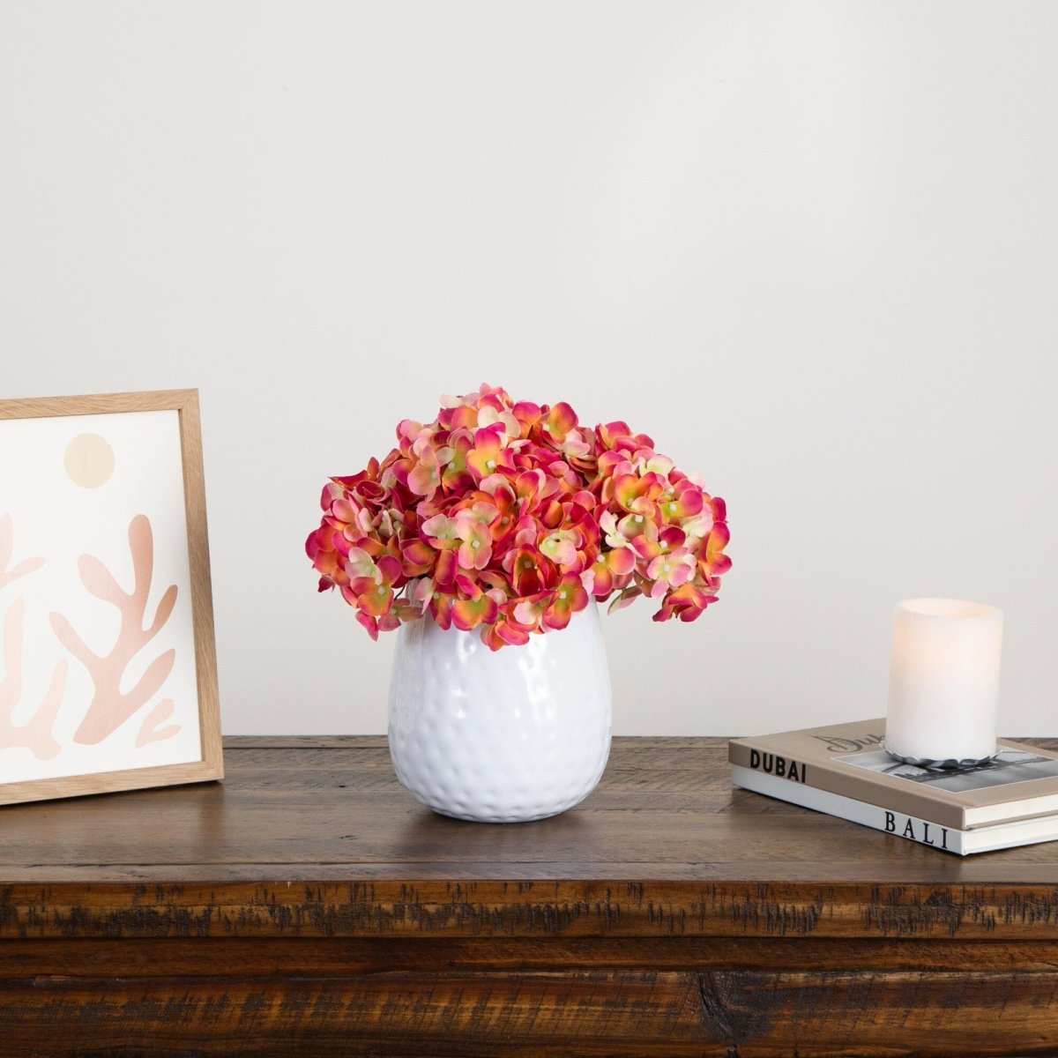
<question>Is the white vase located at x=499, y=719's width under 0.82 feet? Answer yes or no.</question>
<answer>Yes.</answer>
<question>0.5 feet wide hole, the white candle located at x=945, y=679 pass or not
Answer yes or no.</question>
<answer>Yes.</answer>
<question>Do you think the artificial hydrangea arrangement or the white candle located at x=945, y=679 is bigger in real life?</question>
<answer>The artificial hydrangea arrangement.</answer>
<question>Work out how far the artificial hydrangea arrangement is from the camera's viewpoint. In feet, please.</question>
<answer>4.1 feet.</answer>
